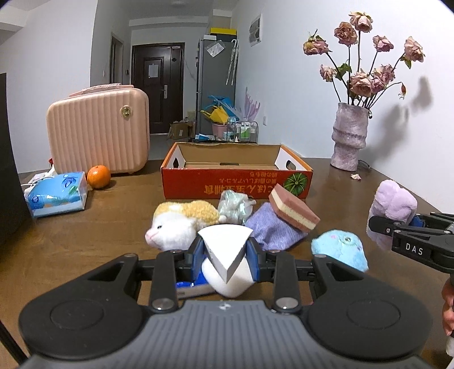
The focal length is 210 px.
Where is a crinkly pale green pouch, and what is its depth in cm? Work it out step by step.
Location: (234, 206)
Edge pixels: (218, 204), (251, 213)
Size in pixels = √((251 - 218)² + (213 - 204)²) = 34 px
Actual size ≈ 5.8 cm
Distance = focal length × actual size / size in pixels = 210 × 5.8 / 34 = 35.8 cm
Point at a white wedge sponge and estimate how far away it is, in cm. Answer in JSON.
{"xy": [224, 250], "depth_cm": 13.4}
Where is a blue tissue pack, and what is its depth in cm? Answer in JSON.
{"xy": [57, 194], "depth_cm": 33.6}
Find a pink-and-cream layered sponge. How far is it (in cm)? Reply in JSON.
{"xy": [292, 211], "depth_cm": 31.1}
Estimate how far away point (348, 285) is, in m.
0.063
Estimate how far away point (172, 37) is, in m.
3.632
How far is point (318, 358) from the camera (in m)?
0.035
